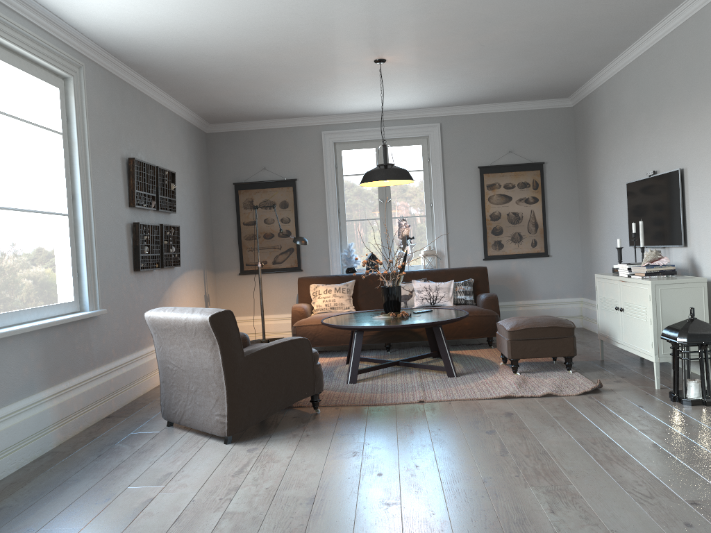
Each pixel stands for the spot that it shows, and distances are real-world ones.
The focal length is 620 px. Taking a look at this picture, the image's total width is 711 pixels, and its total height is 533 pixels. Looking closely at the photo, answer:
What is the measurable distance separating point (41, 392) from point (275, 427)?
1.43 metres

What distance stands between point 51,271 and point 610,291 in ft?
69.8

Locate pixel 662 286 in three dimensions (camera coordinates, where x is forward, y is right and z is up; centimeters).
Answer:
(425, 212, -16)

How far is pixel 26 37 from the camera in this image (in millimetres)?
3767

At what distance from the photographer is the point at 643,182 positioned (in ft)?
17.8

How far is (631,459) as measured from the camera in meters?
2.98

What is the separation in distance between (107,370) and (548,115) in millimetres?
5645

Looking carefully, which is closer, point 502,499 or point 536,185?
point 502,499

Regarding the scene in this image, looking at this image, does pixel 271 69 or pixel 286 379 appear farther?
pixel 271 69

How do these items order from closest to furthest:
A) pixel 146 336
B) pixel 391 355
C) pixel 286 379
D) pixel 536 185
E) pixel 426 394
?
pixel 286 379, pixel 426 394, pixel 146 336, pixel 391 355, pixel 536 185

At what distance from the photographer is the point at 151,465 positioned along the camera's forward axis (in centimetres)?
333

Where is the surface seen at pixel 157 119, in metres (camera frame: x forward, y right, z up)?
(5.96, -1.92, 1.39)

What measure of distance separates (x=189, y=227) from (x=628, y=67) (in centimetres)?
469

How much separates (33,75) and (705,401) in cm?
469

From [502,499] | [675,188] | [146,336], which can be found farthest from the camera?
[146,336]

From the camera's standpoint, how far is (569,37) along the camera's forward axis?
507cm

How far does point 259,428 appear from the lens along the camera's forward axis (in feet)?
12.8

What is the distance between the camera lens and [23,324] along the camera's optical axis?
364 centimetres

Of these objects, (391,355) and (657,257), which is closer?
(657,257)

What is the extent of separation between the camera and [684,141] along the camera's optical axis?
4.73 m

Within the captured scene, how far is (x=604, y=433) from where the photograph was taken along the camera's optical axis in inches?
134

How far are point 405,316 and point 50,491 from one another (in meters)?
3.02

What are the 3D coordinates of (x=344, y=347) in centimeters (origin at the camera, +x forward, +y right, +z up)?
(698, -12, -96)
